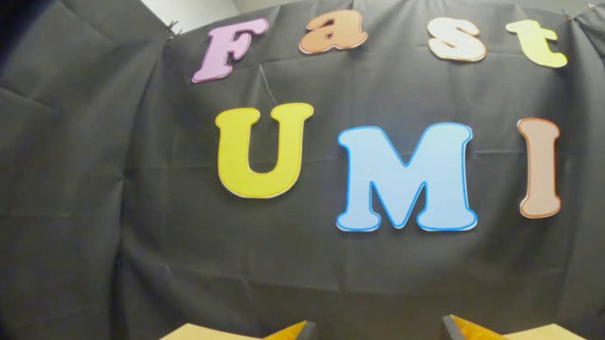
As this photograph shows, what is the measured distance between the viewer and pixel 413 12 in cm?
59.1

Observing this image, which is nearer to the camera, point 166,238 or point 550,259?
point 550,259

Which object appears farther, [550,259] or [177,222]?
[177,222]

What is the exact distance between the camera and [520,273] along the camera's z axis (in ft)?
1.342

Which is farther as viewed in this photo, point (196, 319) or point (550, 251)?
point (196, 319)

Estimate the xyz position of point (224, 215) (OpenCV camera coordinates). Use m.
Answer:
(-0.189, 0.116, 0.627)

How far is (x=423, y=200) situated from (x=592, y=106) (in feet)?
1.805

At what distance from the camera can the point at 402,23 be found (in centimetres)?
59.2

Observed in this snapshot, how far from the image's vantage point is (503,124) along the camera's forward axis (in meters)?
0.476

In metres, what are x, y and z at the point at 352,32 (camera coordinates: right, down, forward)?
(0.100, -0.405, 0.619)

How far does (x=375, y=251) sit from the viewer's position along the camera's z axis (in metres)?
0.514

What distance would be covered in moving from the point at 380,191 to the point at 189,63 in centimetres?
73.3

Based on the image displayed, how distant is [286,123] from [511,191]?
1.718ft

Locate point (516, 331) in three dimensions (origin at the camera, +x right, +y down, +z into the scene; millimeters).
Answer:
(451, 410, 367)

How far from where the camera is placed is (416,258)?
19.09 inches

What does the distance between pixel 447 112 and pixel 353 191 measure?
0.282m

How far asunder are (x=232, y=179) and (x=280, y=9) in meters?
0.584

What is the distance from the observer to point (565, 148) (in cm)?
41.5

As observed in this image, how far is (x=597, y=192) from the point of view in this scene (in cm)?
35.3

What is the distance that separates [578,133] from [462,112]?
0.327 m

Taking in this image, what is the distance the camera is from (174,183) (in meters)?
0.690
